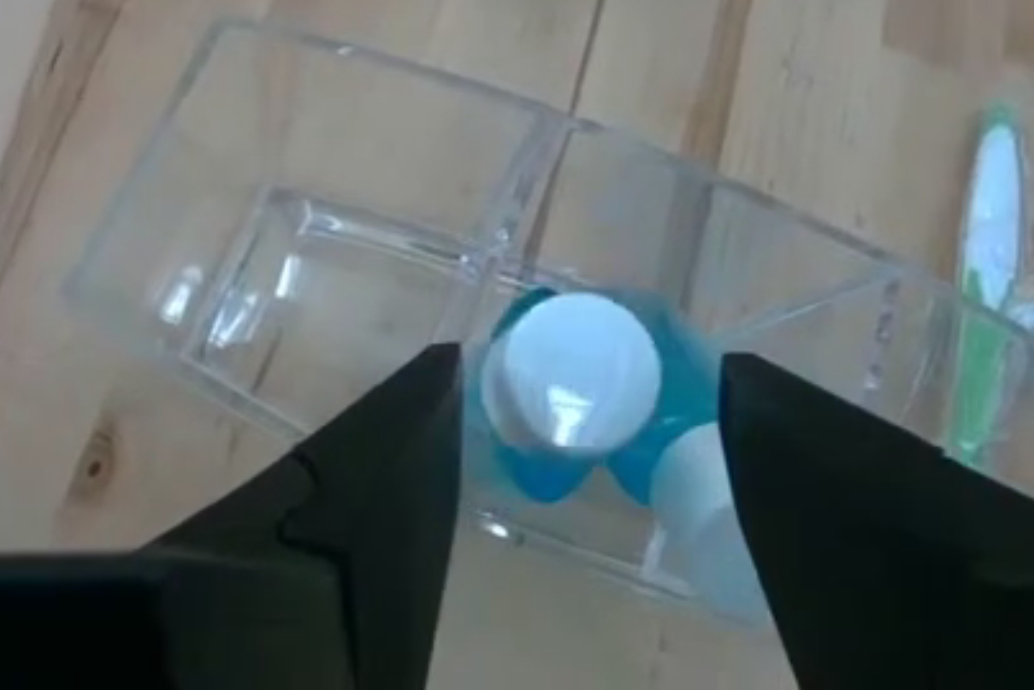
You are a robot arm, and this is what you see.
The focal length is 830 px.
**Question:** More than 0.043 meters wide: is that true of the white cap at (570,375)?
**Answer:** no

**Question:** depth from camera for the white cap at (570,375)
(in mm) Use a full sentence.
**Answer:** Looking through the camera, the white cap at (570,375) is about 112 millimeters away.

